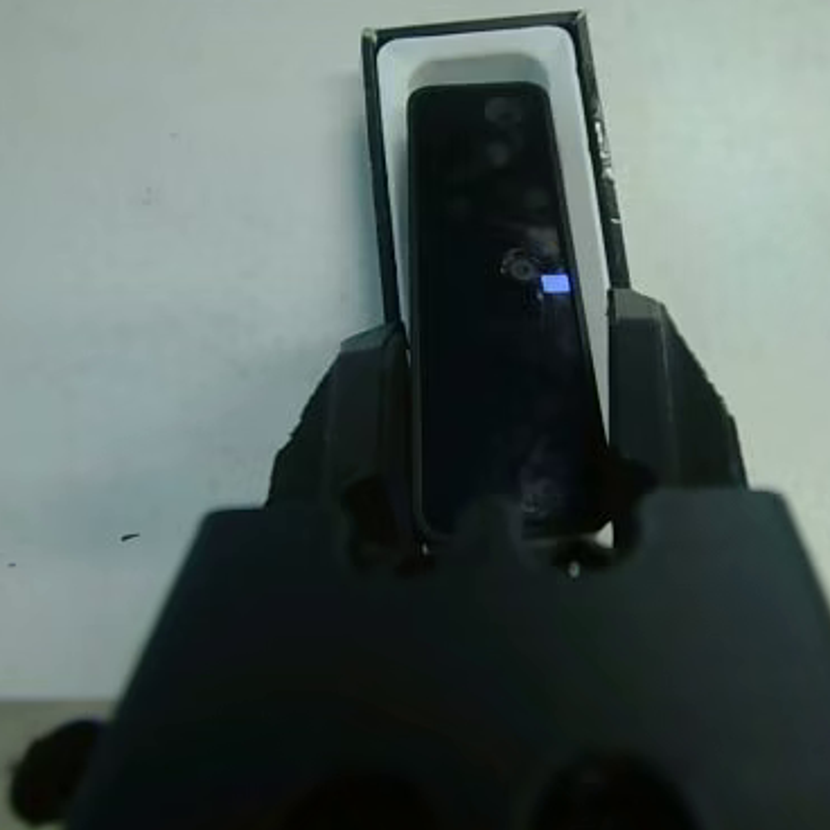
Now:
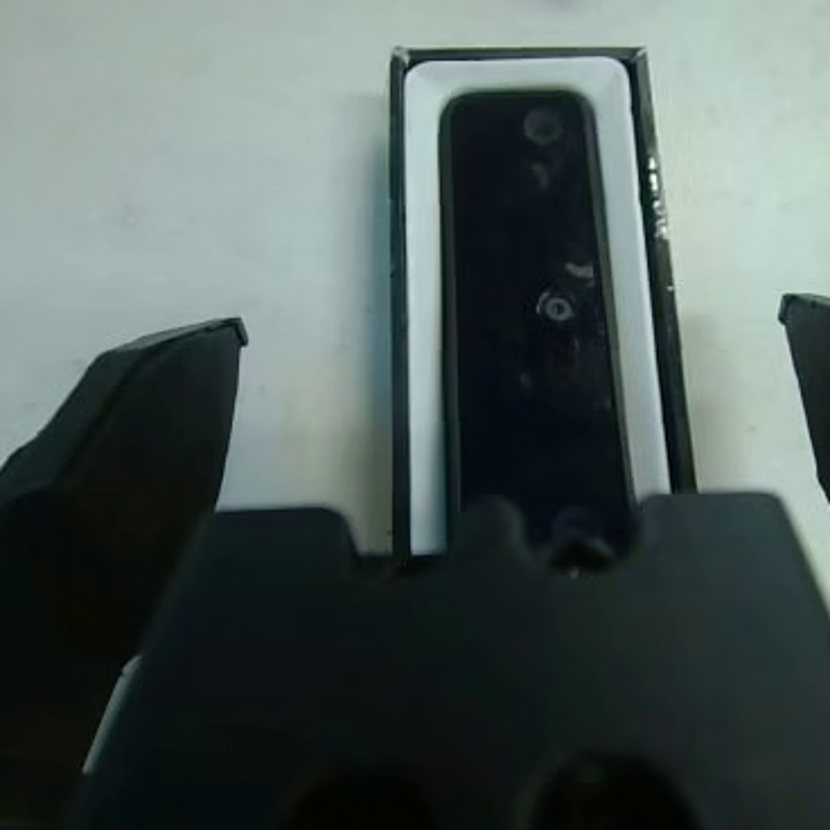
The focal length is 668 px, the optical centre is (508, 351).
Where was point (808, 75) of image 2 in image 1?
[743, 20]
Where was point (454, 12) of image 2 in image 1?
out of view
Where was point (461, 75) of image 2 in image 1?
[425, 51]
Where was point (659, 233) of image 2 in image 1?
[605, 174]
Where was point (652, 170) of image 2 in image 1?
[597, 120]
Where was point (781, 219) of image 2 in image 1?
[723, 155]
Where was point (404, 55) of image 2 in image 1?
[373, 35]
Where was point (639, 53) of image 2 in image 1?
[579, 15]
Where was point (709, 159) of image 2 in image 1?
[655, 105]
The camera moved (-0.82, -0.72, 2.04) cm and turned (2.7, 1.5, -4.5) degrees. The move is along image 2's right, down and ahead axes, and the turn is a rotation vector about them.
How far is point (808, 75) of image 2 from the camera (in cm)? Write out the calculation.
Match in image 1: (743, 20)
Lens distortion: small
Corrected for the turn = (743, 20) rotated by (-2.7, -1.5, 4.5) degrees = (742, 79)
Shift in x = 742 - 808 = -66 px
Pixels from centre = 742 - 508 = 234 px
Depth = (focal length · move right - pixels from centre · move ahead) / shift = (668 · (-0.82) - 234 · 2.04) / (-66) = (-547.76 - 477.36) / (-66) = -1025.12 / (-66) = 15.5 cm
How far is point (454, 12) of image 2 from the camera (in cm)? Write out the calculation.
Match in image 1: out of view, so can't triangulate
Depth ≈ 15.2 cm
